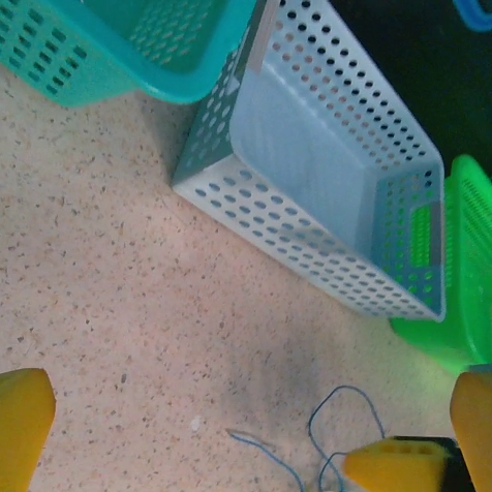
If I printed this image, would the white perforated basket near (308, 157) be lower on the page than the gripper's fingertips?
no
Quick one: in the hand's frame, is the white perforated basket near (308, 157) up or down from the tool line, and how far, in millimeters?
down by 37 mm
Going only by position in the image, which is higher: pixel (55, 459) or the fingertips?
the fingertips
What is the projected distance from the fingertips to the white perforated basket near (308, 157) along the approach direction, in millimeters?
354 mm
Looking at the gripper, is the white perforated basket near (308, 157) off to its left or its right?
right
